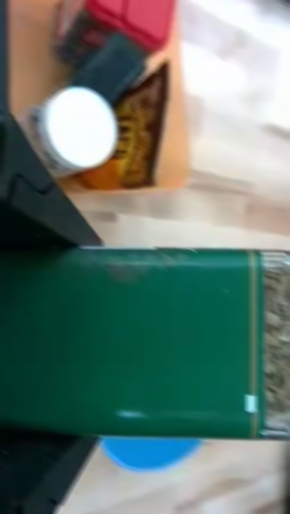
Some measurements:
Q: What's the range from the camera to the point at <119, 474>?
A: 388 mm
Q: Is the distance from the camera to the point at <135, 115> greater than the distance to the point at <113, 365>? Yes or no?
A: yes
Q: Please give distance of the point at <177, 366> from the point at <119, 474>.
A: 378 mm
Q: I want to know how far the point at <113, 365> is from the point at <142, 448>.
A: 300 mm
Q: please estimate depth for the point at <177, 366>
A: 77 mm
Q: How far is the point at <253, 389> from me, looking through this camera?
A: 75 mm
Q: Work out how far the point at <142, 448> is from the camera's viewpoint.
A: 335 mm
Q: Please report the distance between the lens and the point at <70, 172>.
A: 255 mm
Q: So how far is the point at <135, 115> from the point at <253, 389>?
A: 235 mm
